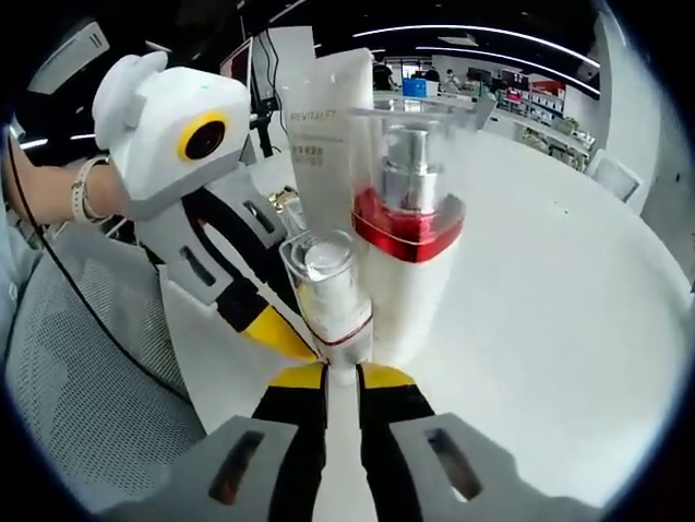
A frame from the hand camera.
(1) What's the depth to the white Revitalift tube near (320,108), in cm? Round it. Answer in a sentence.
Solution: Relative to the camera, the white Revitalift tube near (320,108) sits at a depth of 8 centimeters.
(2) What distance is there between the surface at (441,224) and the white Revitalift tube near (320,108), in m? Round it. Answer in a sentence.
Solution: The actual distance between the surface at (441,224) and the white Revitalift tube near (320,108) is close to 0.07 meters.
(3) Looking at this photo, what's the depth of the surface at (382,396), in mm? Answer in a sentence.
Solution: The camera sees the surface at (382,396) at a depth of 77 millimeters.
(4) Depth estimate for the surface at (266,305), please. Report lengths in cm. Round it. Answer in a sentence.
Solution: The surface at (266,305) sits 12 centimeters from the camera.
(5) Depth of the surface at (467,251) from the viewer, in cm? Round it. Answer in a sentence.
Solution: The surface at (467,251) has a depth from the camera of 24 centimeters.
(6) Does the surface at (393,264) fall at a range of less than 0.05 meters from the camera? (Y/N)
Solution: N
